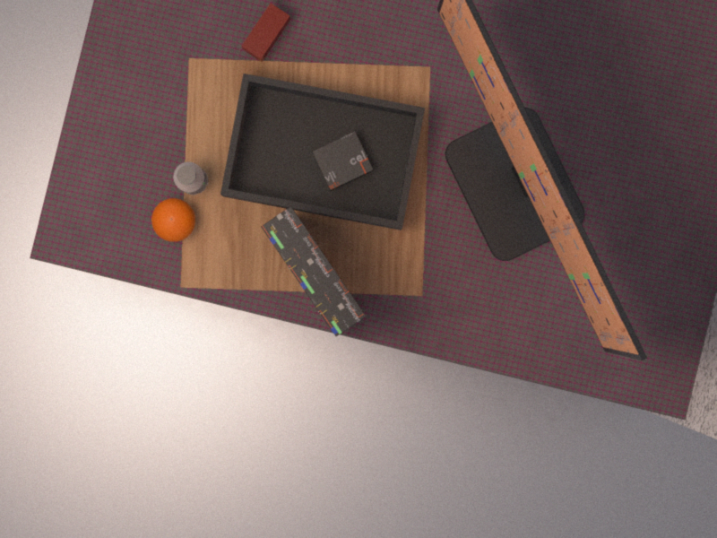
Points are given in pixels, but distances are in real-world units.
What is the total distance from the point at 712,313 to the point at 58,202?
43.28 inches

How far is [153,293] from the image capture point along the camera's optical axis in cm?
367.8

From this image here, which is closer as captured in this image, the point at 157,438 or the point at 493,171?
the point at 493,171

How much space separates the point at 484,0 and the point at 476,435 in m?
0.983

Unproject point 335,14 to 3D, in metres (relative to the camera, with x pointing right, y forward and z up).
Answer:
(-0.038, 3.075, 0.422)

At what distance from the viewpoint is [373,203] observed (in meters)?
3.068

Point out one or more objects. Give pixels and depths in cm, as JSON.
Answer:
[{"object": "bottle", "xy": [190, 178], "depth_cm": 292.6}, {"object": "monitor", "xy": [530, 176], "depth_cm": 278.4}]

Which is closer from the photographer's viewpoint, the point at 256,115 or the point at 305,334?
the point at 256,115

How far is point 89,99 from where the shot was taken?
10.074 ft

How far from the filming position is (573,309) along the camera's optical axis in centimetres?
307.2

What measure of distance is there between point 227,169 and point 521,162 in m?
0.495

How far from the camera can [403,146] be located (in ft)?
10.070

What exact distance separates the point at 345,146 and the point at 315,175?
7.2 centimetres

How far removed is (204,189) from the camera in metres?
3.067

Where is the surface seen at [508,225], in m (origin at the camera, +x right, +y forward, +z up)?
(0.249, 3.063, 0.072)

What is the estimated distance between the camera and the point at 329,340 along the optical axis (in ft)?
12.071

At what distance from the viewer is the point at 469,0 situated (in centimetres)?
255.7
